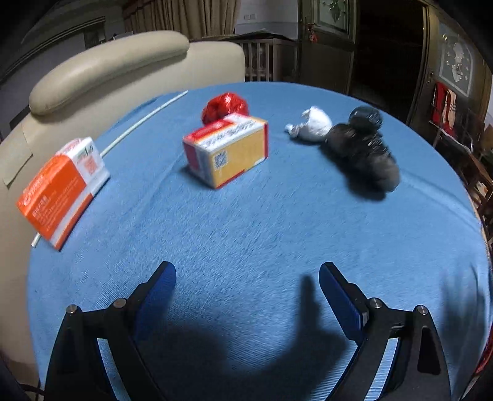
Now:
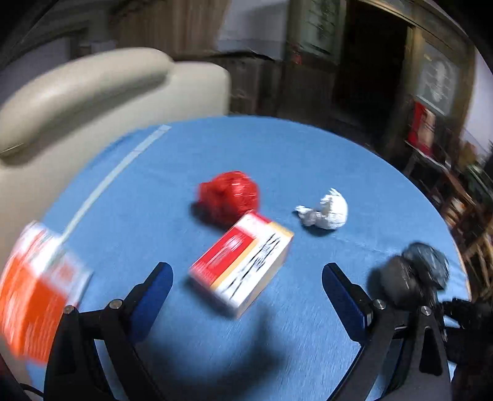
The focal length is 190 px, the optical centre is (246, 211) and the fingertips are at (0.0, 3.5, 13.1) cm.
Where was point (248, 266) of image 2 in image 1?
[225, 133]
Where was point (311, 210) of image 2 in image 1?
[297, 124]
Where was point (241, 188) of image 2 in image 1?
[231, 99]
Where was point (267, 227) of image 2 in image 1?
[247, 119]
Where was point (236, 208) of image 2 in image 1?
[227, 112]
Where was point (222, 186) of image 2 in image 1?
[217, 100]
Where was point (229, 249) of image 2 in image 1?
[213, 128]
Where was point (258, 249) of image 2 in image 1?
[235, 126]
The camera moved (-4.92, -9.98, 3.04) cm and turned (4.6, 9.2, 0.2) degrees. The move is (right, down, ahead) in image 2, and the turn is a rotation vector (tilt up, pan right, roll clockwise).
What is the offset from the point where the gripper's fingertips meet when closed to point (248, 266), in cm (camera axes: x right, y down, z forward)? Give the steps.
Same point in image 1: (225, 133)
Lens distortion: small
Corrected for the turn = (225, 133) rotated by (-4.6, -9.2, -0.2) degrees = (194, 148)
Shift in y = 148 - 266 = -118 px
Pixels from centre = 148 - 211 = -63 px
Depth = (focal length · move down - pixels from centre · move ahead) / shift = (190 · (-9.98) - (-63) · 3.04) / (-118) = (-1896.2 - (-191.52)) / (-118) = -1704.68 / (-118) = 14.4 cm
Right of the camera = (x - centre x) · depth / focal length = (248 - 246) · 14.4 / 190 = 0.2 cm
Down from the camera = (y - centre y) · depth / focal length = (266 - 211) · 14.4 / 190 = 4.2 cm
From the fingertips = (right, down, depth) - fingertips = (0.2, 4.2, 14.4) - (0.0, 3.5, 13.1) = (0.2, 0.7, 1.3) cm
Between the fingers? maybe
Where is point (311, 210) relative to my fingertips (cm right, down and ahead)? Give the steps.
Same point in image 1: (297, 124)
Lens distortion: too large to triangulate
Estimated depth ≈ 22.1 cm
Right of the camera ≈ 8.0 cm
Down from the camera ≈ -0.1 cm
From the fingertips = (right, down, depth) - fingertips = (8.0, -0.1, 22.1) - (0.0, 3.5, 13.1) = (8.0, -3.6, 9.0) cm
Between the fingers? no
